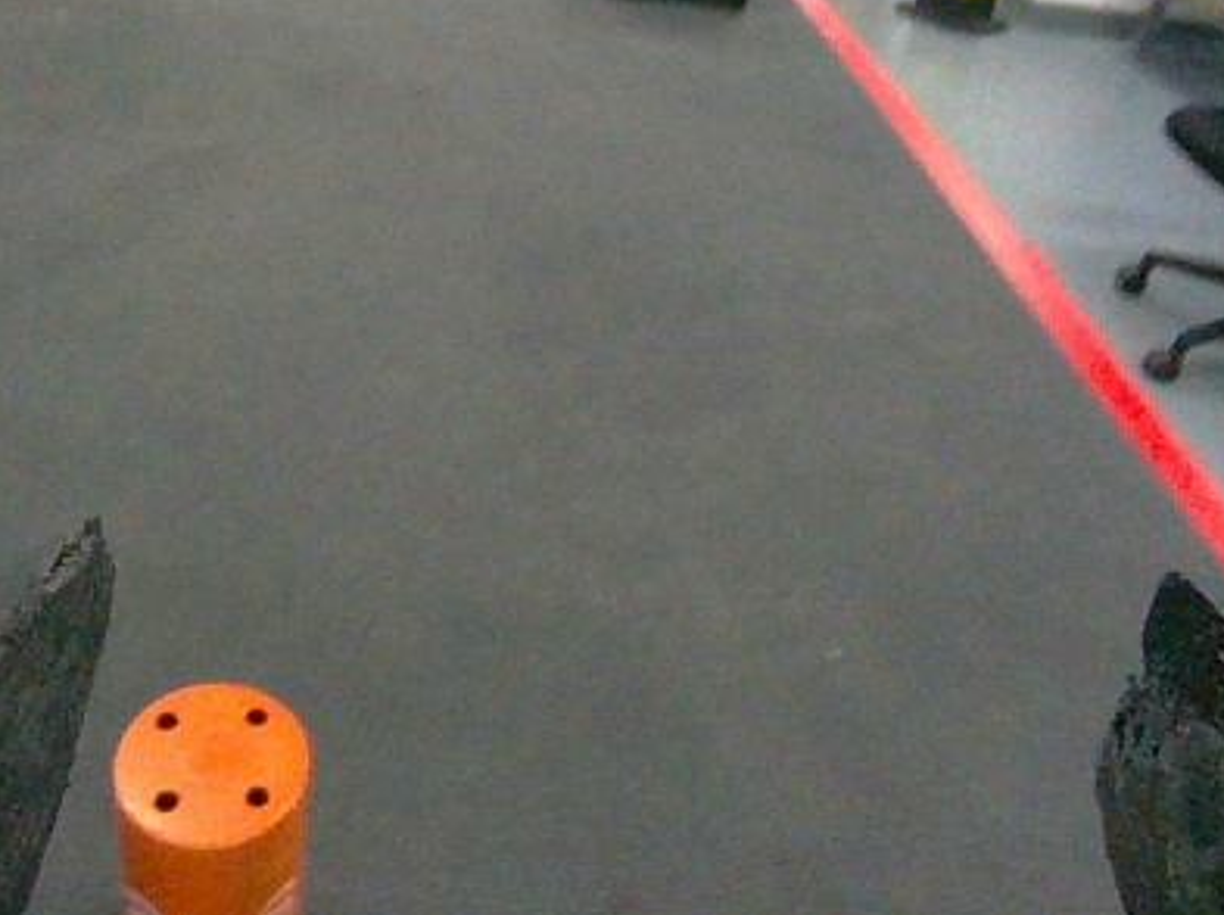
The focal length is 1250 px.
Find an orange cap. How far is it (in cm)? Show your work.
Location: (210, 776)
Edge pixels: (123, 846), (303, 846)
Size in pixels = 303 - 123 = 180 px
Physical size ≈ 4.1 cm
Distance = focal length * physical size / size in pixels = 1250 * 4.1 / 180 = 28.5 cm
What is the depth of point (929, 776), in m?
0.413
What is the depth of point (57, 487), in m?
0.485
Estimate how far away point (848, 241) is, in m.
0.775
